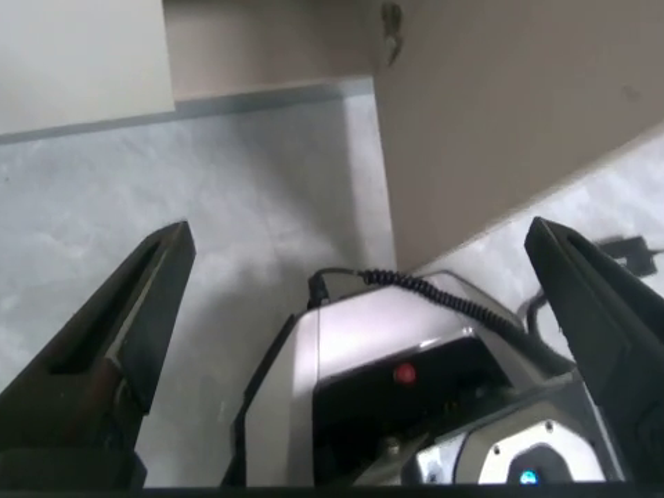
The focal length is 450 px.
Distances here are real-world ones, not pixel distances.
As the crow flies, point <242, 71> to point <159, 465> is 0.64 meters.
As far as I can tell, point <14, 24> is 0.48 meters from the camera.
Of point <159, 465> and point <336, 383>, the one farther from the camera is point <159, 465>.
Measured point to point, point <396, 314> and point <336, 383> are 0.12 meters apart.
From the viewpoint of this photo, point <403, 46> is 0.74 meters away.
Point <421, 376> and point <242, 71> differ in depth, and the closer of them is point <421, 376>.
